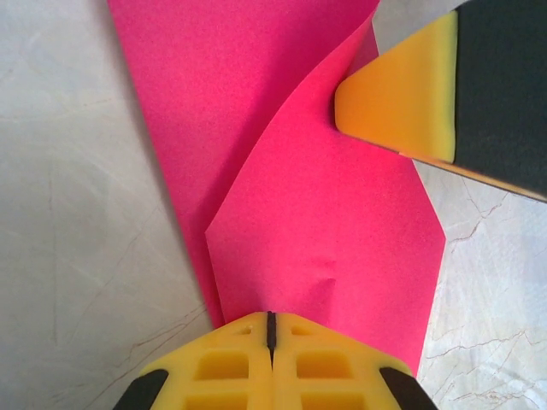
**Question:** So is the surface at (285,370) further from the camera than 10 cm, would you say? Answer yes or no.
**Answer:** No

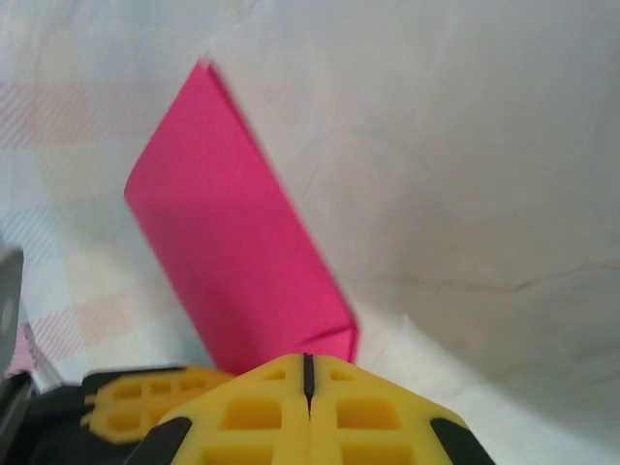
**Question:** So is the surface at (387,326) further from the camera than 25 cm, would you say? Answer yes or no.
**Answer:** No

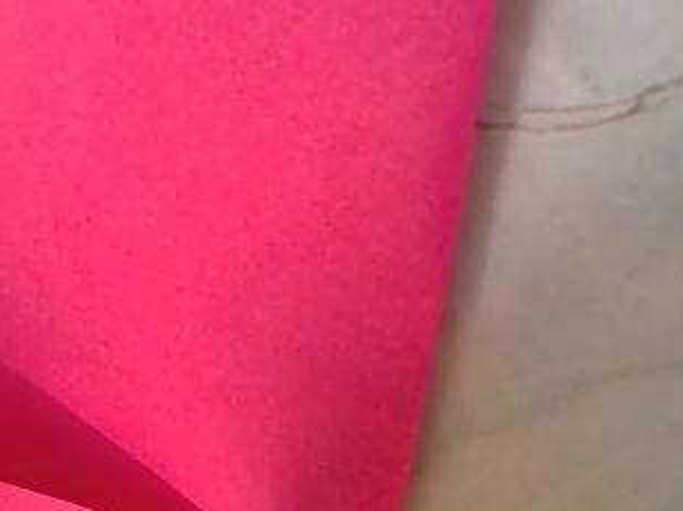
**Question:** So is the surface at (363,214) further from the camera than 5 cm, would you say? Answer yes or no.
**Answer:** Yes

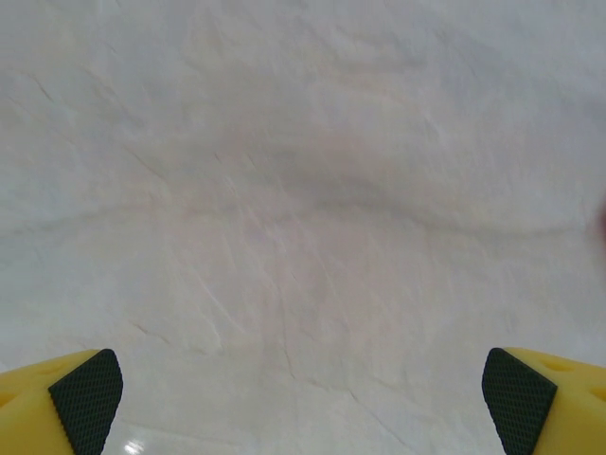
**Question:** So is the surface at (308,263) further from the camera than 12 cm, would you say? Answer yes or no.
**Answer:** Yes

